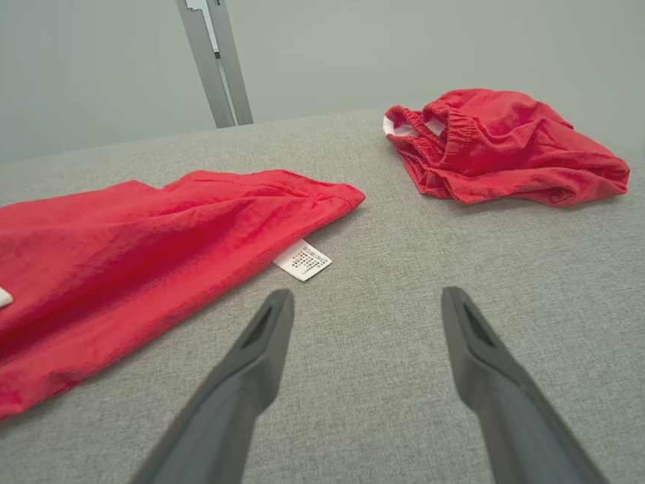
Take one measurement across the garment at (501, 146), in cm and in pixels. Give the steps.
Physical size ~ 17.4 cm
Edge pixels: (392, 142), (609, 151)
Size in the image = sqrt((609 - 392)**2 + (151 - 142)**2) = 217 px
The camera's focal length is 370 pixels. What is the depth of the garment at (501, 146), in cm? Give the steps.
Distance from the camera = focal length * physical size / size in the image = 370 * 17.4 / 217 = 29.7 cm
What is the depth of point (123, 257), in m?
0.219
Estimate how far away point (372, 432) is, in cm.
17.4
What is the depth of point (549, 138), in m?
0.284
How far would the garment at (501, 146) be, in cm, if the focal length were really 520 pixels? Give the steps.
Distance from the camera = focal length * physical size / size in the image = 520 * 17.4 / 217 = 41.7 cm
